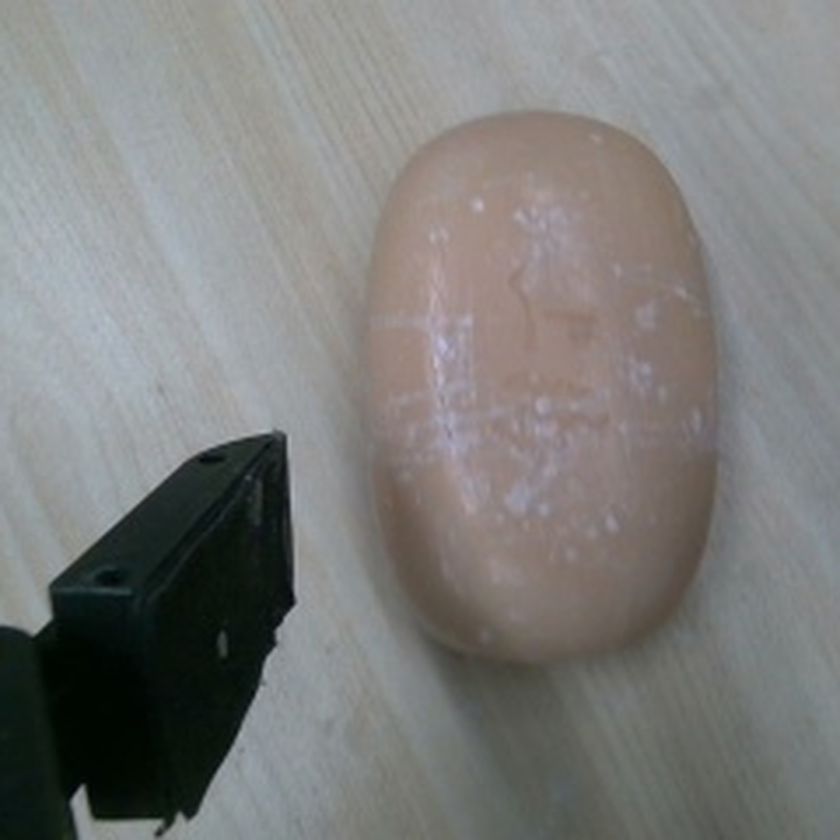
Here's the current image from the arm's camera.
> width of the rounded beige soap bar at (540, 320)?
~5.5 cm
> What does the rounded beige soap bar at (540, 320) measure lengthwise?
~9.1 cm
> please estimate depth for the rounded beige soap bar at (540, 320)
~11.9 cm
